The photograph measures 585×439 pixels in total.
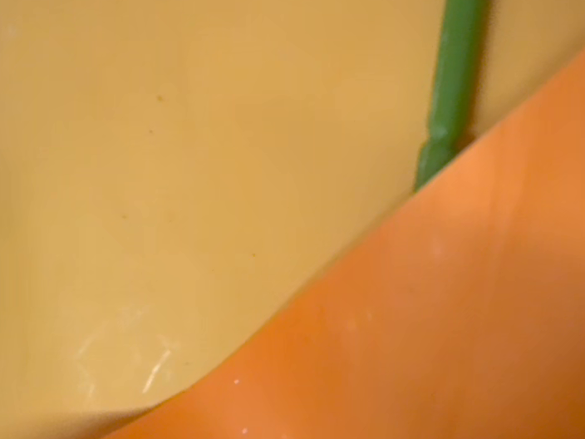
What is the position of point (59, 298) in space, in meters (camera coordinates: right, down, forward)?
(-0.047, 0.016, 0.123)

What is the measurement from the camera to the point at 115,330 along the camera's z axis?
0.376 ft

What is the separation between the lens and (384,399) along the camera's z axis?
8.2 centimetres

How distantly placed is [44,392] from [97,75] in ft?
0.217

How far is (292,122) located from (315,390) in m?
0.040

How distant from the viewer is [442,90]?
75mm

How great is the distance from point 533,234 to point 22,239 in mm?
106

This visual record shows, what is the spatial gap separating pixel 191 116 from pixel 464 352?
58mm

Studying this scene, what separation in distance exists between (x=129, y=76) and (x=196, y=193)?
2.3 cm

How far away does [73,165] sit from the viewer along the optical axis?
0.383 feet

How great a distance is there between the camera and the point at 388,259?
0.079m

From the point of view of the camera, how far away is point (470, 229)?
0.072 metres

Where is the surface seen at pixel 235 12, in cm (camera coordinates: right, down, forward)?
(-0.8, -3.0, 9.3)

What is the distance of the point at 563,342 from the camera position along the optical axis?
0.219 feet

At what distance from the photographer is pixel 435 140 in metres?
0.076

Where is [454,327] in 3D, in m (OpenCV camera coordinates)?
(0.023, 0.014, 0.075)

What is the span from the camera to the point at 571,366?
0.066 metres
